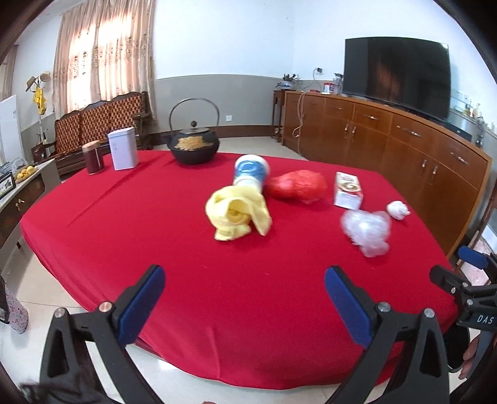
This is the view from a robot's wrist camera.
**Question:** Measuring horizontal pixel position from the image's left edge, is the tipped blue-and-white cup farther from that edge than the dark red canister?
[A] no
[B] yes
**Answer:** B

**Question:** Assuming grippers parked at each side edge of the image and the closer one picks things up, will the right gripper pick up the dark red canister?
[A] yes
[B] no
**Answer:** B

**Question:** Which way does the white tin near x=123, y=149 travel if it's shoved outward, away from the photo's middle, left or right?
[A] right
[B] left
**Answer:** B

